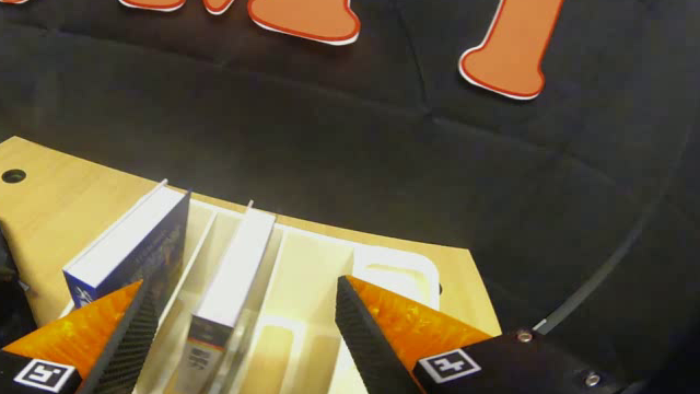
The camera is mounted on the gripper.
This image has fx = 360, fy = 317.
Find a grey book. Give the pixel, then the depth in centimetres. (231, 280), 24.6 cm
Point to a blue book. (133, 242)
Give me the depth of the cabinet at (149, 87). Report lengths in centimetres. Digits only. cabinet not visible
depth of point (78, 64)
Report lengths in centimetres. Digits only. 45.5
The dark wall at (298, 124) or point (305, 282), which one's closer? point (305, 282)
